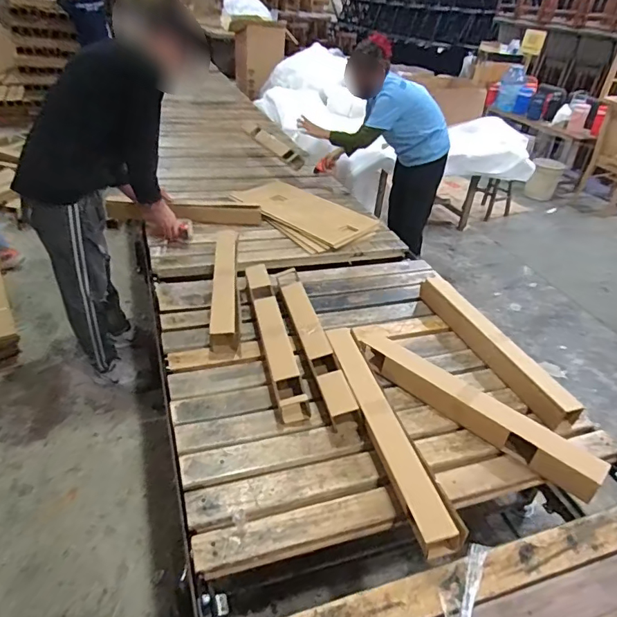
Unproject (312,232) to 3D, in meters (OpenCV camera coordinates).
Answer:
(0.020, -0.331, 2.059)

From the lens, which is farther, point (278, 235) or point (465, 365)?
point (278, 235)

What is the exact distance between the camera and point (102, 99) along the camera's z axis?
1.536m

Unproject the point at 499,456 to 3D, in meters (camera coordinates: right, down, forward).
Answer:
(0.497, 0.387, 1.228)

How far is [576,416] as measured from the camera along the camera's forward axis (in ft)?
4.276

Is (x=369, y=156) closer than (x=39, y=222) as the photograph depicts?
No

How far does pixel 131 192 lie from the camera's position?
1794 millimetres

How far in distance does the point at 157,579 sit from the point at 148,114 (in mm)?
1497

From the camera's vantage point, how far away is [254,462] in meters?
1.169

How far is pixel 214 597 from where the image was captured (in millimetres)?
939

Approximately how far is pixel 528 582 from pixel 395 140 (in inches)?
75.41

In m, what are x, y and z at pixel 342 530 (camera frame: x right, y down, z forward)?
(0.073, 0.483, 1.027)

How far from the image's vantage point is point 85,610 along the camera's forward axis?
1.323 m

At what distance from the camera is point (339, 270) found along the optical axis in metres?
1.879

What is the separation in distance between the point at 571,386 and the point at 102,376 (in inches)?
88.15

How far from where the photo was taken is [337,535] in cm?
102.3

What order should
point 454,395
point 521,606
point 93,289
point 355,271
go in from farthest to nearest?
point 355,271, point 93,289, point 454,395, point 521,606

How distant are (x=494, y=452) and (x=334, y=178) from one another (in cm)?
200.0

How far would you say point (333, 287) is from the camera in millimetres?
1787

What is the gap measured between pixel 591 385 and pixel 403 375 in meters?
1.486

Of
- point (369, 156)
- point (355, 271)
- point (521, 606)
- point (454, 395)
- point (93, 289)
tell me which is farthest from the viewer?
point (369, 156)

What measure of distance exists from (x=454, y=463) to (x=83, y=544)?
1.160 meters

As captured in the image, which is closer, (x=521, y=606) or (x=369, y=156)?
(x=521, y=606)
